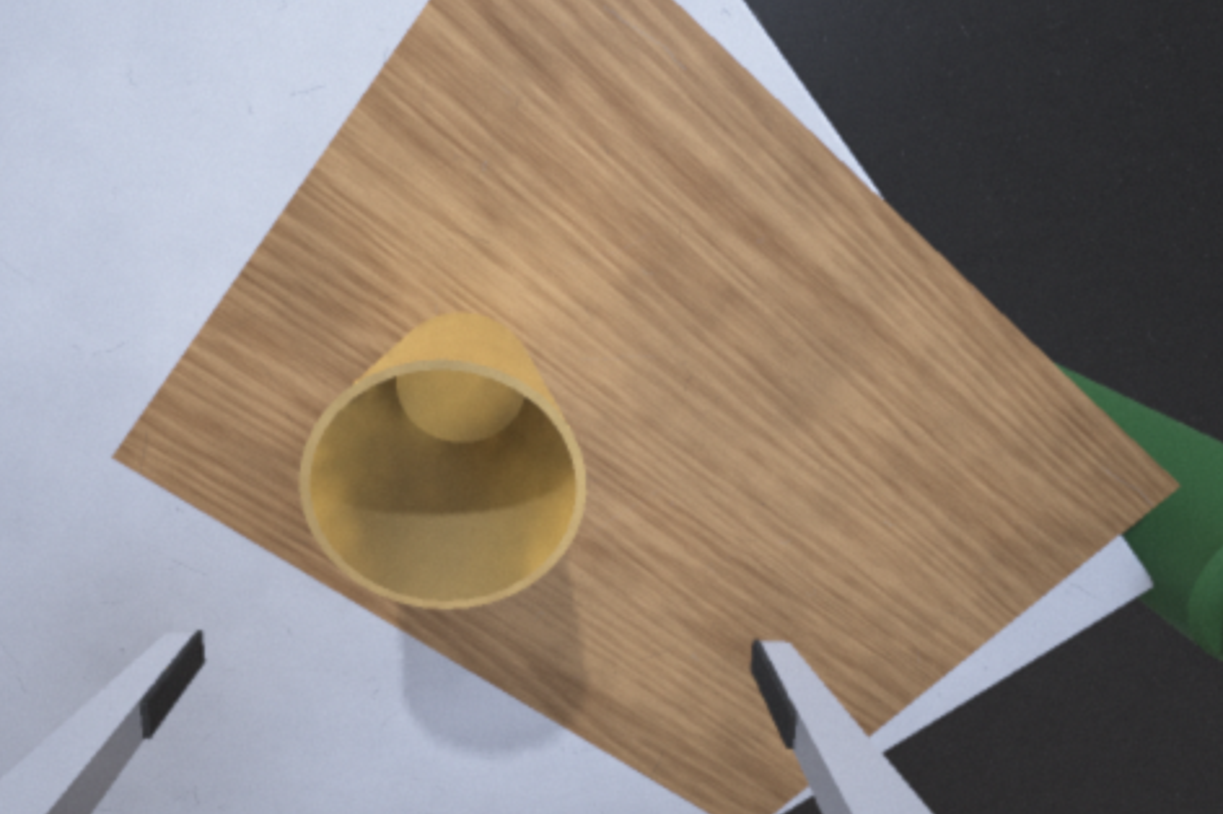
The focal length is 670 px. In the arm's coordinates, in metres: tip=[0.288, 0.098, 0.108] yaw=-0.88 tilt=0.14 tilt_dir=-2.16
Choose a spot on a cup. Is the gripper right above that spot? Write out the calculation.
Cup: at (444, 470)
Where the gripper would land: (492, 358)
Error right in the picture ≈ -0.020 m
Error up in the picture ≈ -0.040 m
Picture right, in the arm's axes = (cos(yaw), sin(yaw)) = (cos(-0.88), sin(-0.88)) = (0.637, -0.771)
Picture up, in the arm's axes = (-sin(yaw), cos(yaw)) = (0.771, 0.637)
Move = error right × picture right + error up × picture up = -0.020 × (0.637, -0.771) + (-0.040) × (0.771, 0.637) = (-0.044, -0.010) m
New position = tip + move = (0.288, 0.098) + (-0.044, -0.010) = (0.244, 0.088) m
Distance to move = √((-0.044)² + (-0.010)²) = 0.045 m
Lined up (within 0.02 m)? 0.045 ≥ 0.02, so no
